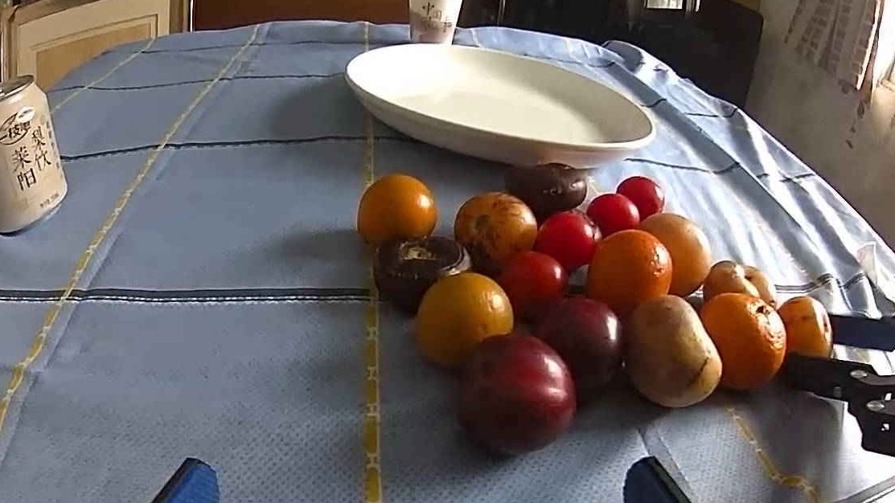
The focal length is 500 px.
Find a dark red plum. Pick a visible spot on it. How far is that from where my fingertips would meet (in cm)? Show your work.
Where the fingertips would meet: pixel (419, 455), depth ~ 13.1 cm
Dark red plum: pixel (517, 394), depth ~ 15.0 cm
Forward = object depth - fingertip depth = 15.0 - 13.1 = 1.9 cm
Right of the fingertips ~ 3.0 cm
Down from the fingertips ~ -1.4 cm
Straight-line distance = sqrt(forward**2 + right**2 + down**2) = sqrt(1.9**2 + 3.0**2 + (-1.4)**2) = 3.8 cm
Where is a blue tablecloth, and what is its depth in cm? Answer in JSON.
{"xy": [236, 376], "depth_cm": 18.3}
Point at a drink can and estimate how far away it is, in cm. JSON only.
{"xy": [14, 155], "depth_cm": 20.6}
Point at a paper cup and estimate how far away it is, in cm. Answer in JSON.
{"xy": [437, 12], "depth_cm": 52.3}
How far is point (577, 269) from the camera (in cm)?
22.6
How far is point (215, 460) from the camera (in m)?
0.15
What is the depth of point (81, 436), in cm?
15.1
